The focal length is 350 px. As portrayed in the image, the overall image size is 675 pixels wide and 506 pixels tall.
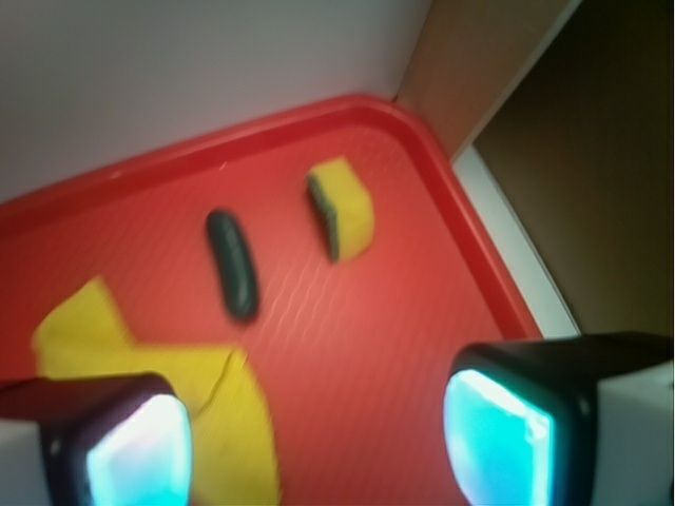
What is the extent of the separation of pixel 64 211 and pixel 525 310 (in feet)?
1.119

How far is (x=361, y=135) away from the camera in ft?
0.957

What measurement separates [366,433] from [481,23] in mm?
264

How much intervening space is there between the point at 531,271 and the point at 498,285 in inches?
2.34

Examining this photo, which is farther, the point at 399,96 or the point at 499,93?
the point at 399,96

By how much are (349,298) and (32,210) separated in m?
0.242

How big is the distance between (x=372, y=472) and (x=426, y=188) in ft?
0.693

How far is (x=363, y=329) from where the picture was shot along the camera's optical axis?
0.801 ft

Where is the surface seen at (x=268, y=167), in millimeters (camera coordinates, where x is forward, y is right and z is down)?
(277, -42, -73)

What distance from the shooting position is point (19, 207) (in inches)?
9.45

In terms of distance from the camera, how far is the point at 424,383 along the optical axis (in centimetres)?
23.6

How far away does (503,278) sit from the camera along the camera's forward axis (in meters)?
0.242

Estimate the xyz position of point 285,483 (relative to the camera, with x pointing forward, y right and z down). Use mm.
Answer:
(210, -22, 140)

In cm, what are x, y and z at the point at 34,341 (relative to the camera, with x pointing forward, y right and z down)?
(22.3, -19.6, 5.7)

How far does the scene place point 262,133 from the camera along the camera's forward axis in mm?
269

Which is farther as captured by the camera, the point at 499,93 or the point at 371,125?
the point at 371,125

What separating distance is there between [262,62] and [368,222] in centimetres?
13.1

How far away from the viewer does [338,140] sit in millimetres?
289

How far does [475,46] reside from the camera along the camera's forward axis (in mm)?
206

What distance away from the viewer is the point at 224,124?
26.5 centimetres
